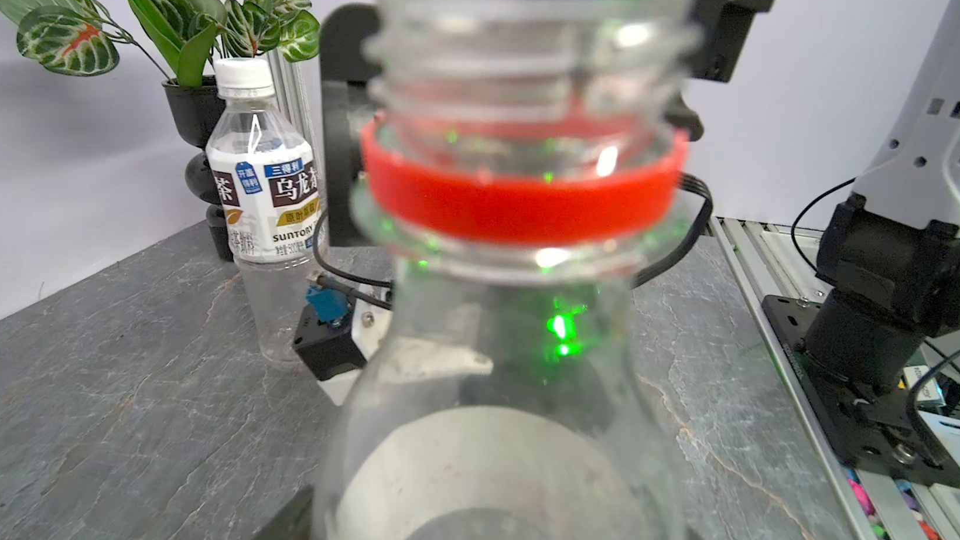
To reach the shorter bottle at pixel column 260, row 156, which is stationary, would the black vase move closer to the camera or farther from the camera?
Closer.
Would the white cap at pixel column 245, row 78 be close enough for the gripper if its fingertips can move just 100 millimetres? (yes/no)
No.
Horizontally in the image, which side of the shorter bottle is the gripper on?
Right.
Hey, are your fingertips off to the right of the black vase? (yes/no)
Yes.
